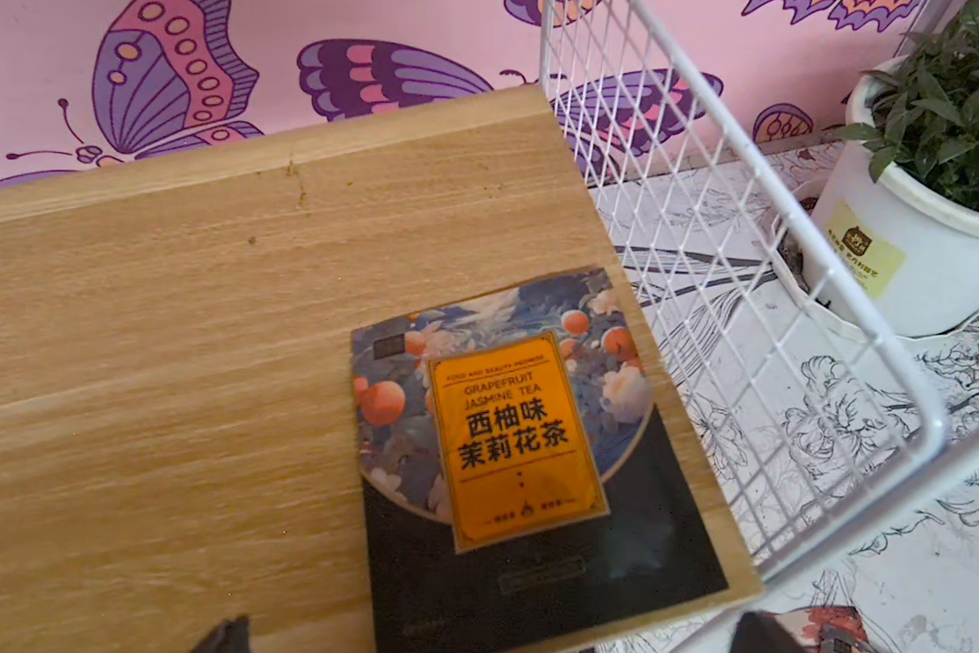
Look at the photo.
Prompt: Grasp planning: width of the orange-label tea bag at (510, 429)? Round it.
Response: around 4 cm

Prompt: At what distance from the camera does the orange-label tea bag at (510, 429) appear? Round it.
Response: around 16 cm

